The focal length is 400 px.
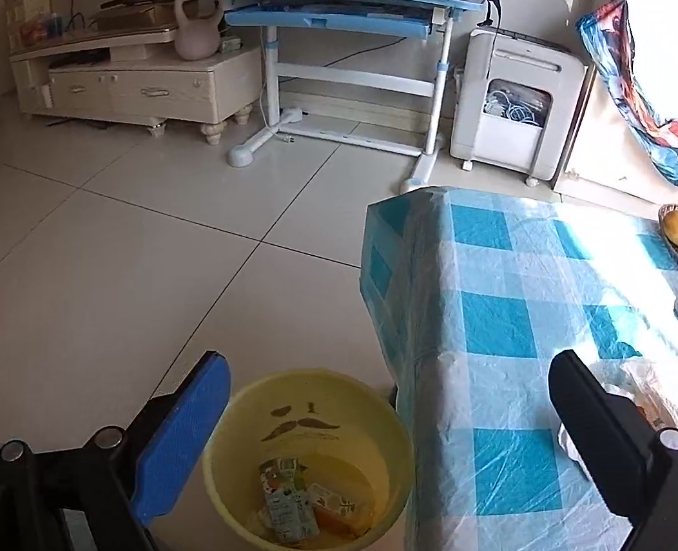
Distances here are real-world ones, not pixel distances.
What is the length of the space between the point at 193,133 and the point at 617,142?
4.976 ft

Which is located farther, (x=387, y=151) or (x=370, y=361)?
(x=387, y=151)

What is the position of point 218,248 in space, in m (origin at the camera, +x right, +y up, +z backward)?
(-0.304, 0.064, -0.972)

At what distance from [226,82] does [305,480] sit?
121.5 centimetres

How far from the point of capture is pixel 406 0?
2.432ft

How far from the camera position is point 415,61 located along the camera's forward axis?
1.217m

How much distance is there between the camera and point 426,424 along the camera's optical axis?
0.236 meters

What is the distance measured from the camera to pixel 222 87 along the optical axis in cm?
120.3

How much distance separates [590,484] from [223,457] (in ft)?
1.191

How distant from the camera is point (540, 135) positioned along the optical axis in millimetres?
1062

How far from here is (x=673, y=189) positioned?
0.961 metres

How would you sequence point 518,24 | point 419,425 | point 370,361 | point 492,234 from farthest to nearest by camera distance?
point 518,24
point 370,361
point 492,234
point 419,425

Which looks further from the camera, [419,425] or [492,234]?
[492,234]

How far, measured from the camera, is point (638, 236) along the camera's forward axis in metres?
0.354

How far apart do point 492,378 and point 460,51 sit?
112.5 cm

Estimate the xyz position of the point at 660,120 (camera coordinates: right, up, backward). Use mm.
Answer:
(934, 441, -814)

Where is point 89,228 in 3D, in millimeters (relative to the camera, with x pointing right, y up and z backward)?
(-759, 123, -1023)

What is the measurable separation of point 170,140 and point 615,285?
1505 millimetres

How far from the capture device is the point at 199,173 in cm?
121.9

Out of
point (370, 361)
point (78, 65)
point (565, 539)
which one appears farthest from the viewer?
point (78, 65)

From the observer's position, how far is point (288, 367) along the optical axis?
74.2cm

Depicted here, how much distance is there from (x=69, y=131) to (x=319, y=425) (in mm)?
1852

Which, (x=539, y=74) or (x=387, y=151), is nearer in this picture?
(x=539, y=74)
